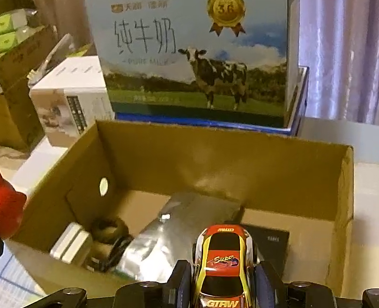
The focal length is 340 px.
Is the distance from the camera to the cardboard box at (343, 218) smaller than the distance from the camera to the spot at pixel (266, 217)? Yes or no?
yes
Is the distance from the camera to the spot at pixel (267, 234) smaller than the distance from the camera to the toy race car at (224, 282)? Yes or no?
no
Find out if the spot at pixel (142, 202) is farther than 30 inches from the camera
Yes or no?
no
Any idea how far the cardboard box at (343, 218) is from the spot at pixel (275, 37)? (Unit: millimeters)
Best guess: 218 millimeters.
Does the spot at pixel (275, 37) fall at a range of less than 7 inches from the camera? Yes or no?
no
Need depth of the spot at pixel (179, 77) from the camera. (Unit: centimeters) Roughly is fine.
Looks like 47 centimeters.
